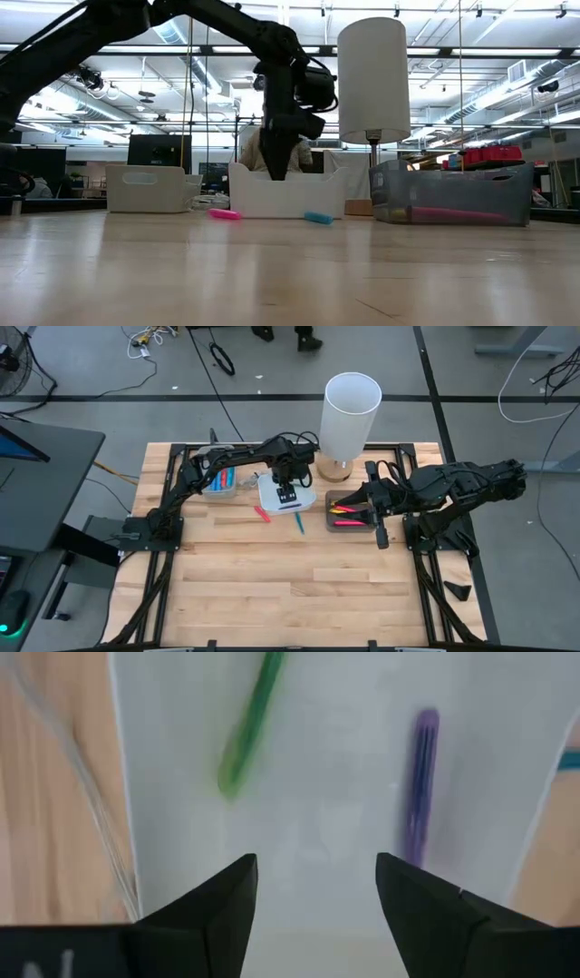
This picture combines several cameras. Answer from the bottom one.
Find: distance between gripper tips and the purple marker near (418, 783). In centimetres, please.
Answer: The straight-line distance between the gripper tips and the purple marker near (418, 783) is 7.9 cm.
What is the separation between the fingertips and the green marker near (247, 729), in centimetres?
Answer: The separation between the fingertips and the green marker near (247, 729) measures 7.7 cm.
